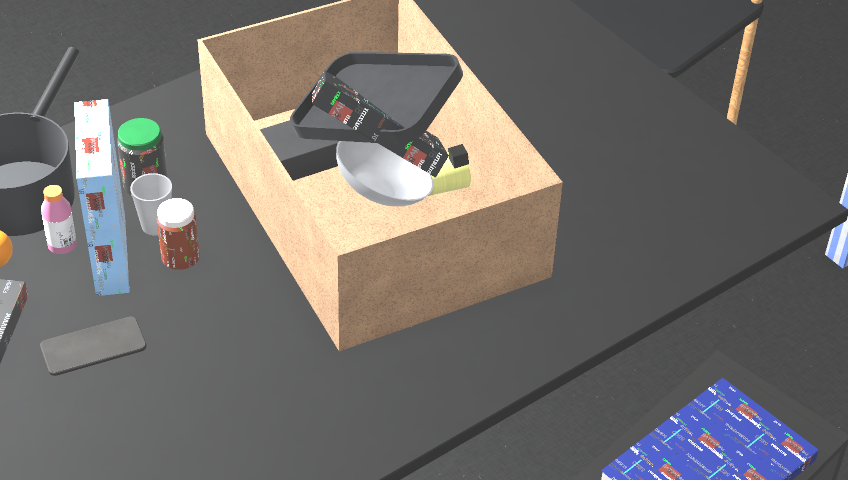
Q: Can you measure the tray near <389, 90> to the spot at pixel <1, 340>?
A: 0.77 m.
Q: i need the depth for the box near <374, 122>
A: 2.66 m.
Q: Camera distance of the spot at pixel <2, 122>?
A: 2.88 m.
Q: How far is it from the spot at pixel <129, 224> over to the jar near <178, 234>?
A: 0.18 m.
Q: What distance separates the phone near <92, 345> from the camera?
A: 2.62 m.
Q: Report the point-to-point distance between the box near <374, 122> and the phone near <92, 345>.
A: 0.59 m.
Q: Give me the range from the camera to the spot at pixel <1, 340>.
A: 2.60 m.
